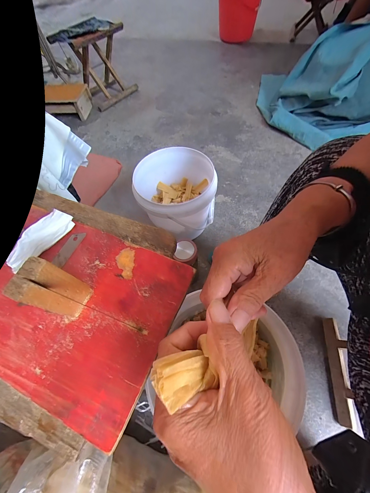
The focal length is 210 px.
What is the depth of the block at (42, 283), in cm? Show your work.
Edge pixels: (14, 274), (83, 308)
Real size ≈ 6.8 cm
Size in pixels = √((83 - 14)² + (308 - 274)²) = 77 px
Distance = focal length × real size / size in pixels = 210 × 6.8 / 77 = 18.5 cm
